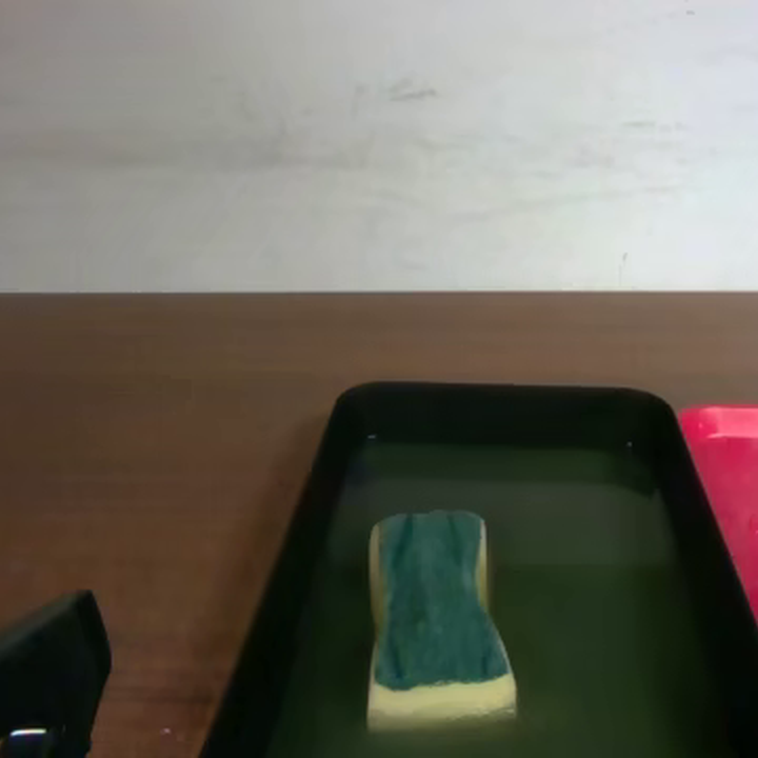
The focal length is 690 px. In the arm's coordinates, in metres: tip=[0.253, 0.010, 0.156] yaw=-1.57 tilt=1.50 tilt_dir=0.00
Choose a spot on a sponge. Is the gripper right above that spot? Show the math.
Sponge: at (443, 683)
Going straight down, the gripper lands: below the picture
Gap right in the picture: about -0.002 m
Gap up in the picture: about 0.091 m
Picture right, in the arm's axes = (cos(yaw), sin(yaw)) = (cos(-1.57), sin(-1.57)) = (0.001, -1.000)
Picture up, in the arm's axes = (-sin(yaw), cos(yaw)) = (1.000, 0.001)
Move = gap right * picture right + gap up * picture up = -0.002 * (0.001, -1.000) + 0.091 * (1.000, 0.001) = (0.091, 0.002) m
Goal = tip + move = (0.253, 0.010) + (0.091, 0.002) = (0.344, 0.012) m
Length of the move = sqrt(0.091^2 + 0.002^2) = 0.091 m
Lined up (within 0.02 m)? 0.091 >= 0.02, so no
